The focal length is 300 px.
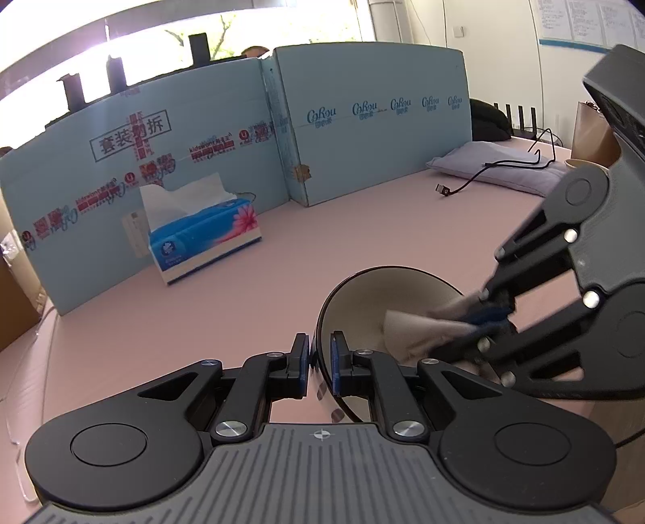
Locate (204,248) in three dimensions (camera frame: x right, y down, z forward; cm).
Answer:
(-15.8, -2.9, 38.5)

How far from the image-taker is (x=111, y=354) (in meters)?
0.271

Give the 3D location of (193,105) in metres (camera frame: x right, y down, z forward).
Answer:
(-0.202, -0.261, 0.393)

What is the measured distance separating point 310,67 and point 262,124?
12.9 cm

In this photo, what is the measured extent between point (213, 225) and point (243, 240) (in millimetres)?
52

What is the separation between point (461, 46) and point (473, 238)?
2.191 m

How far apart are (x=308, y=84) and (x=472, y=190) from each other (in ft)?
1.089

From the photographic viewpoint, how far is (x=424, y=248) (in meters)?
0.342

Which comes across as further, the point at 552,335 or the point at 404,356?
the point at 404,356

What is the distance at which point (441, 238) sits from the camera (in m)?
0.356

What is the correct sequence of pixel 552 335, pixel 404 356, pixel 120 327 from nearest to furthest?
1. pixel 552 335
2. pixel 404 356
3. pixel 120 327

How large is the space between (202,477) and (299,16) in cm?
347.0

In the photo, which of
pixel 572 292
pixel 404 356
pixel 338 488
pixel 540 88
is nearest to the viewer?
pixel 338 488

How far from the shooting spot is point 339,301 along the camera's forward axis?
0.563 feet

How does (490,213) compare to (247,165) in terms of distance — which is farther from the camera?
(247,165)

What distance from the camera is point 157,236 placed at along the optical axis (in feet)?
1.179

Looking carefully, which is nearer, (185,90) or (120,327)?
(120,327)

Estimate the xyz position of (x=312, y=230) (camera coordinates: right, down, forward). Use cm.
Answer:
(-1.3, -5.8, 43.7)

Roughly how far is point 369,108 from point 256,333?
17.16 inches

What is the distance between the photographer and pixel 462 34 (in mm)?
1514

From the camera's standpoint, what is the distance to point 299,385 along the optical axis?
4.25 inches

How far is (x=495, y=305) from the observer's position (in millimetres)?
146

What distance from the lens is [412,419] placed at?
0.062 metres
